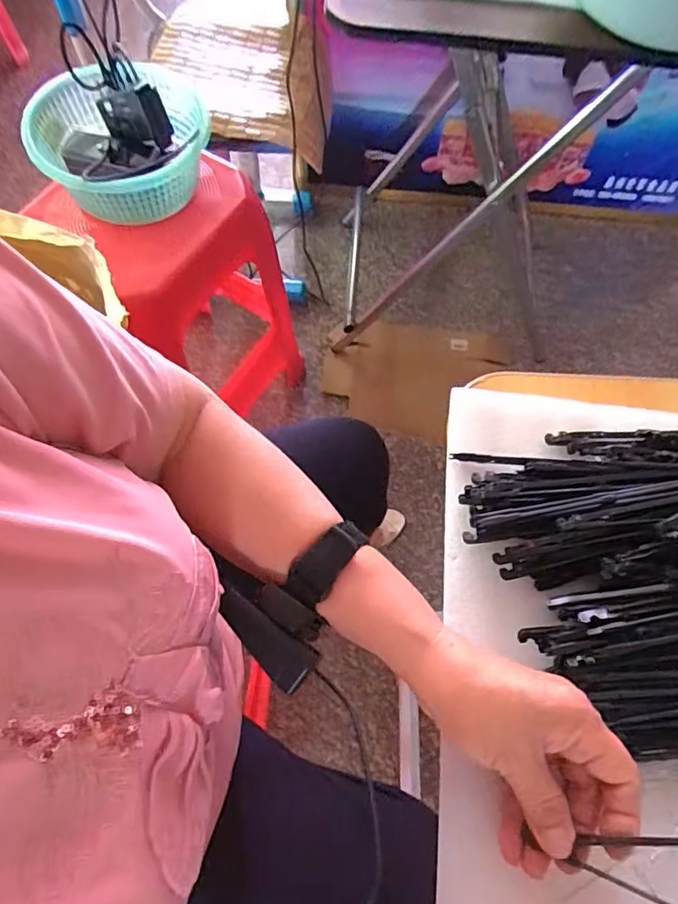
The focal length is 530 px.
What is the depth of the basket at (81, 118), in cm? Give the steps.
Edge pixels: (20, 137), (210, 137)
Real size ~ 26.4 cm
Size in the image = 210 - 20 = 190 px
Distance = focal length * real size / size in the image = 530 * 26.4 / 190 = 73.6 cm
